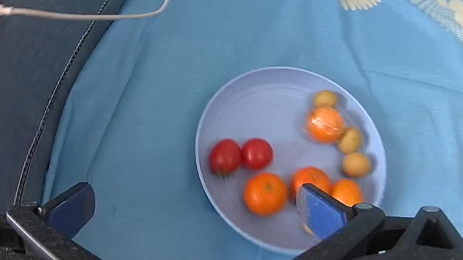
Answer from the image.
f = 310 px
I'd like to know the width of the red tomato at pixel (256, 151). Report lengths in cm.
about 2.8 centimeters
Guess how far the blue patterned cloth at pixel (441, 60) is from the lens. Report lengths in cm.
about 36.5 centimeters
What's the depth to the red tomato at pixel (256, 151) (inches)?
about 10.6 inches
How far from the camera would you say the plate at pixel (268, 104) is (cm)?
about 31.3 centimeters
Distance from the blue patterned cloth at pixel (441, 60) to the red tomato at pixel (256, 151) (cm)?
about 35.6 centimeters
